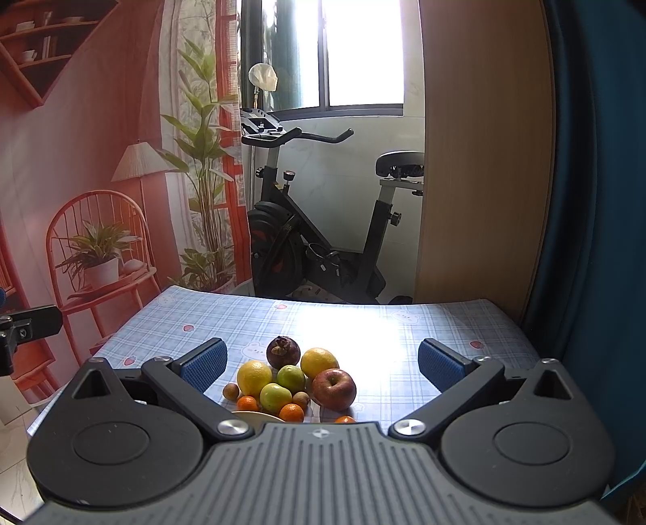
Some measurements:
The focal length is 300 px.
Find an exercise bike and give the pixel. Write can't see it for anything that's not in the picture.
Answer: (276, 241)
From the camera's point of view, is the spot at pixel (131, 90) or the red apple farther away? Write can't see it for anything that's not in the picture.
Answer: The spot at pixel (131, 90)
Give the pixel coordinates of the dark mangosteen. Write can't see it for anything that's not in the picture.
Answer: (283, 352)
